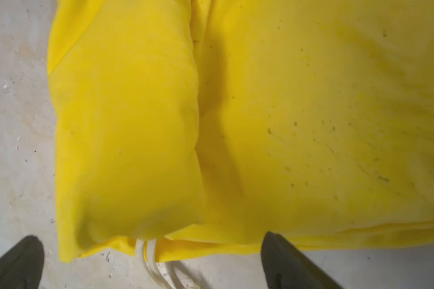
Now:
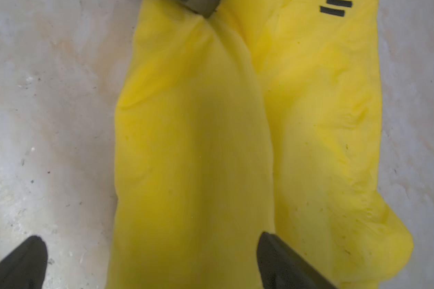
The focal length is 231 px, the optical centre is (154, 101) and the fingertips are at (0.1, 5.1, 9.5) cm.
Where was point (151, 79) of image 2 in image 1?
[62, 40]
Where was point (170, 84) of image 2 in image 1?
[79, 37]
